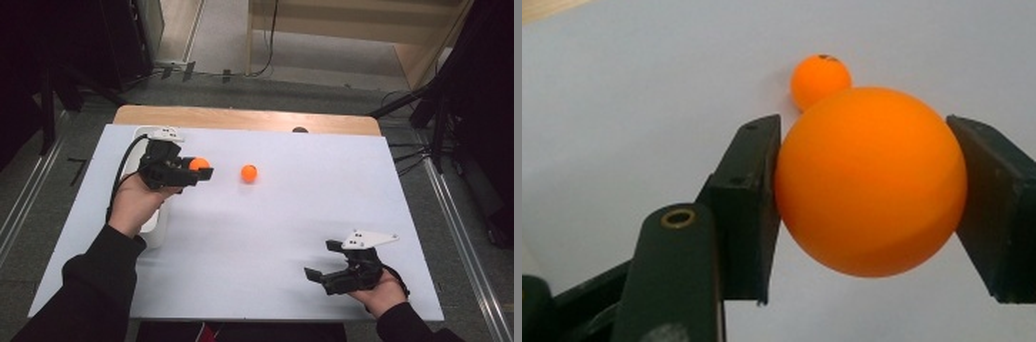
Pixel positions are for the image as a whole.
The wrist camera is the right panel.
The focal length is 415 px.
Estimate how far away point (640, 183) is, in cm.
23.7
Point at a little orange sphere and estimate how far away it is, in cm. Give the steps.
Pixel: (819, 80)
Edge pixels: (790, 92), (842, 65)
Size in pixels = sqrt((842 - 790)**2 + (92 - 65)**2) = 59 px
Physical size ~ 3.7 cm
Distance from the camera = focal length * physical size / size in pixels = 415 * 3.7 / 59 = 26.0 cm
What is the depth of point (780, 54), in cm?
30.5
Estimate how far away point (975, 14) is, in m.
0.374
